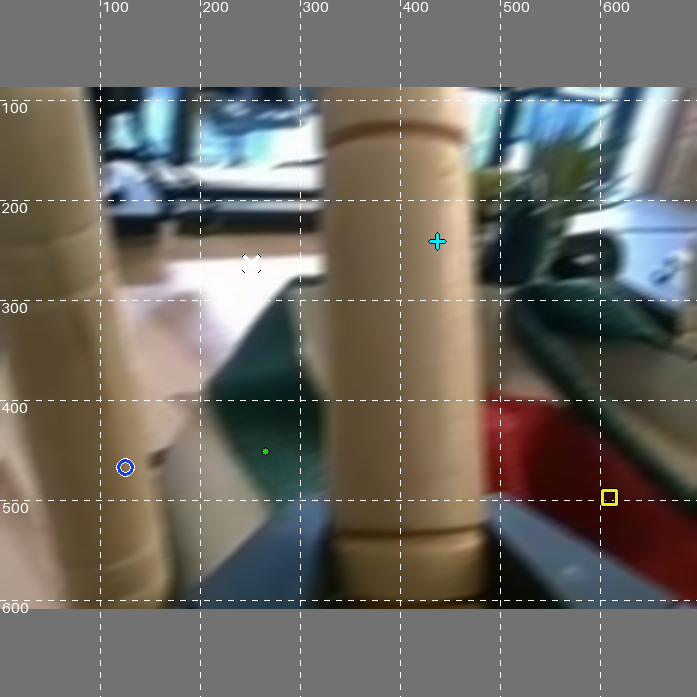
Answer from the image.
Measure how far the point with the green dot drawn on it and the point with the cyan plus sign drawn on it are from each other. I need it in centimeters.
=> 8.5 cm
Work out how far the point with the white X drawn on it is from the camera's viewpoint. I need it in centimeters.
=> 62.4 cm
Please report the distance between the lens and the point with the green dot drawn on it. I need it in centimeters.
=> 16.7 cm
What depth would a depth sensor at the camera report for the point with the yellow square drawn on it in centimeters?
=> 18.9 cm
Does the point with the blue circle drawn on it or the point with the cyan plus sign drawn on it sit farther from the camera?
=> the point with the blue circle drawn on it
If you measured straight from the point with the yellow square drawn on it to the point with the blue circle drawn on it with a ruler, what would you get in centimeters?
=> 11.5 cm
